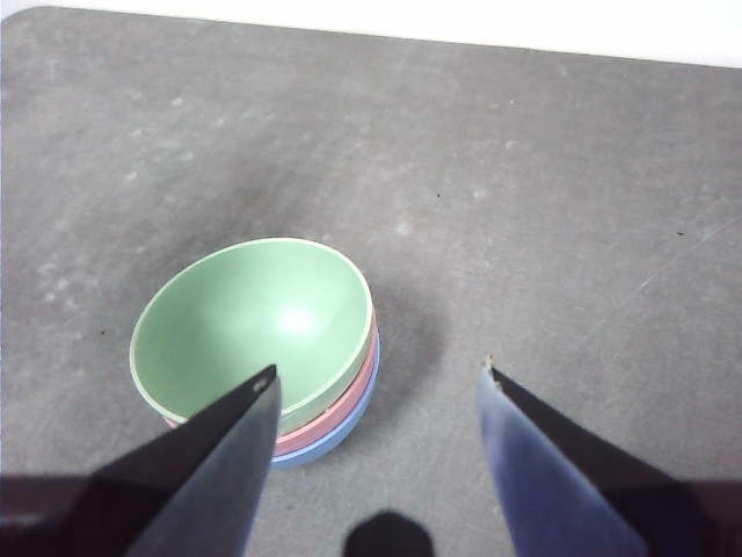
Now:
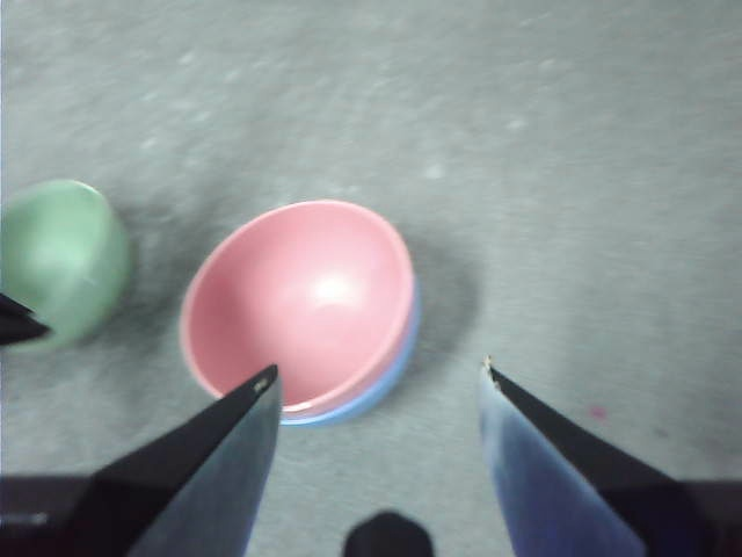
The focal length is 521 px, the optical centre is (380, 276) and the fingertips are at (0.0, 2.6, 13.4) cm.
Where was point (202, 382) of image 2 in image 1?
[159, 410]
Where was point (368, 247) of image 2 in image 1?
[333, 283]
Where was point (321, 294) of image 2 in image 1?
[284, 323]
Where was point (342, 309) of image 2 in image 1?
[303, 339]
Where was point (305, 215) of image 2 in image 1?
[275, 249]
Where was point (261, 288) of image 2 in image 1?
[223, 314]
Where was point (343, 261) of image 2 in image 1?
[308, 294]
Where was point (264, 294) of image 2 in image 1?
[226, 320]
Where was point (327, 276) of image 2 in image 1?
[291, 307]
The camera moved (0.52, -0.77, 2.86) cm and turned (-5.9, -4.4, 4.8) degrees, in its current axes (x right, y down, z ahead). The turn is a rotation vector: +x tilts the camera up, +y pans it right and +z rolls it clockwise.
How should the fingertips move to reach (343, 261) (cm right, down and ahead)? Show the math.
Match in image 1: (308, 294)
Lens distortion: small, but the point shifts too little to triangulate reliably
Depth by eye ~ 38.8 cm
Right of the camera = (x - centre x) * depth / focal length = (343 - 380) * 38.8 / 521 = -2.8 cm
Down from the camera = (y - centre y) * depth / focal length = (261 - 276) * 38.8 / 521 = -1.1 cm
Offset = (right, down, depth) - fingertips = (-2.8, -1.1, 38.8) - (0.0, 2.6, 13.4) = (-2.8, -3.7, 25.4) cm
Would the fingertips close on that exact spot? no
